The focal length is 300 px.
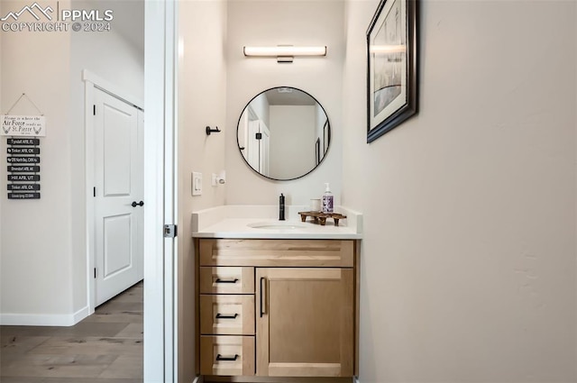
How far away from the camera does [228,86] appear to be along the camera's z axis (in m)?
2.24

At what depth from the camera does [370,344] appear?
1.32 metres

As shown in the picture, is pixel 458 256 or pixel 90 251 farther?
pixel 90 251

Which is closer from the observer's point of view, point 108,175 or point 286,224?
point 286,224

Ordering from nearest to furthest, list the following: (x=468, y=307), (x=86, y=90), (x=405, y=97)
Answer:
(x=468, y=307) → (x=405, y=97) → (x=86, y=90)

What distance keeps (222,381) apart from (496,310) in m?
1.57

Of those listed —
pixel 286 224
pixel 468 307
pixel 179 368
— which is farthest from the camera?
pixel 286 224

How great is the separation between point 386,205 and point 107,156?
2.66 m

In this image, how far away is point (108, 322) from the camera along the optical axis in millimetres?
2369

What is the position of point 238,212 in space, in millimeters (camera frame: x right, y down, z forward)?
(-377, 156, 2250)

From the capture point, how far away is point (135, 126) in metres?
3.27

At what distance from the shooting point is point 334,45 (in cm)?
222

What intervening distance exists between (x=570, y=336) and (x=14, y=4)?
3.53 m

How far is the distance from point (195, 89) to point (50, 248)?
1.84 metres

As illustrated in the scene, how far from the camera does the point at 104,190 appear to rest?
2729 mm

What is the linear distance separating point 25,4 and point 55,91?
72cm

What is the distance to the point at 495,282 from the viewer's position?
52 centimetres

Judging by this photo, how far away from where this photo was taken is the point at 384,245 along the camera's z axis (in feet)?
3.76

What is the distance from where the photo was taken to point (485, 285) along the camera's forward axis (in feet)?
1.80

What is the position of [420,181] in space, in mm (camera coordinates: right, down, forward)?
(364, -27, 823)

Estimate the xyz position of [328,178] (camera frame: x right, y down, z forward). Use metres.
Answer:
(0.30, -0.10, 2.25)

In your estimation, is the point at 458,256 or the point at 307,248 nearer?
the point at 458,256

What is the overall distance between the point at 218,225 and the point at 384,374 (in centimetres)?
117
